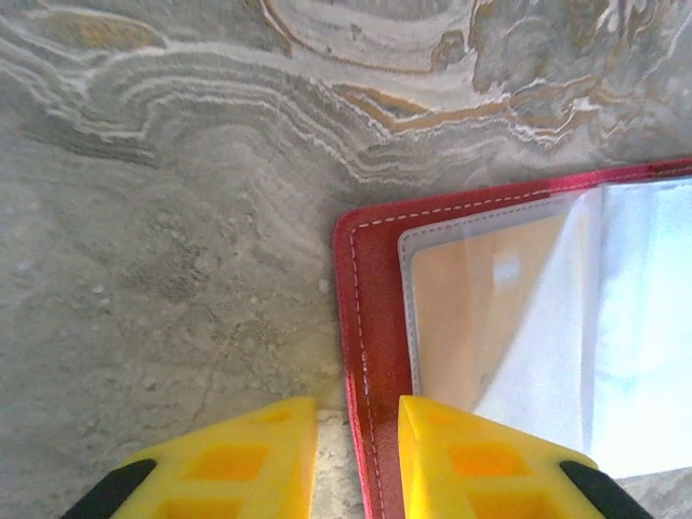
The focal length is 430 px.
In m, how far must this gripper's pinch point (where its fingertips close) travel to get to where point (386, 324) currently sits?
0.02

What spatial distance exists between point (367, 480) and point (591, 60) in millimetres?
122

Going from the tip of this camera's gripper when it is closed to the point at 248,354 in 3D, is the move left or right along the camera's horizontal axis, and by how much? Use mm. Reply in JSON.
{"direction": "left", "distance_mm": 22}

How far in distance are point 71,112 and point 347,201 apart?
0.161 ft

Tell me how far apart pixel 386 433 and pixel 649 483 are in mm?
145

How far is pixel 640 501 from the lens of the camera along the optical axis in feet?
0.57

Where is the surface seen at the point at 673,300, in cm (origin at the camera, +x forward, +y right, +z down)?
(12.1, 9.3, 1.2)

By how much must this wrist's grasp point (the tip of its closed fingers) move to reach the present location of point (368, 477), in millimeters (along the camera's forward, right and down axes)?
(12, 3, 19)

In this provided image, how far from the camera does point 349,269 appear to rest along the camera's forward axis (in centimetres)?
9.0

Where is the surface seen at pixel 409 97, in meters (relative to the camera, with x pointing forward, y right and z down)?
(0.089, 0.012, -0.034)

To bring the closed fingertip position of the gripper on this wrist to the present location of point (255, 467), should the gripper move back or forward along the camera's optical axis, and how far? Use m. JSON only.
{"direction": "back", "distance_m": 0.027}

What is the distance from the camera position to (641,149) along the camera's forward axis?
126 mm

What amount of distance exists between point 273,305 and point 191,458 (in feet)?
0.10

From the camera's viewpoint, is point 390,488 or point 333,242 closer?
point 333,242

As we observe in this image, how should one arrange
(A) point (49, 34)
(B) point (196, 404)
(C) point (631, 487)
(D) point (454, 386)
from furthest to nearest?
(C) point (631, 487), (D) point (454, 386), (B) point (196, 404), (A) point (49, 34)

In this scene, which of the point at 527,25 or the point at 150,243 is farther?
the point at 527,25

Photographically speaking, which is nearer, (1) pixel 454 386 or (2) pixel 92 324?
(2) pixel 92 324

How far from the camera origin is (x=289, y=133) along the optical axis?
0.260 feet

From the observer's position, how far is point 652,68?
0.12 m

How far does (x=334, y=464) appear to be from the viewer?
0.10 m

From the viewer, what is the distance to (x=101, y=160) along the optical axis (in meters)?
0.07

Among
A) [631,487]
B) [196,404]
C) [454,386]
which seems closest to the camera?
[196,404]

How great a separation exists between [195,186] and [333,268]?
0.03 m

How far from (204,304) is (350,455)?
0.174 ft

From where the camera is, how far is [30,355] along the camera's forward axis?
69 millimetres

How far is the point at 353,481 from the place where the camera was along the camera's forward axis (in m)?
0.10

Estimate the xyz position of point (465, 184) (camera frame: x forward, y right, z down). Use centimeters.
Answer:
(10.0, 2.7, -1.8)
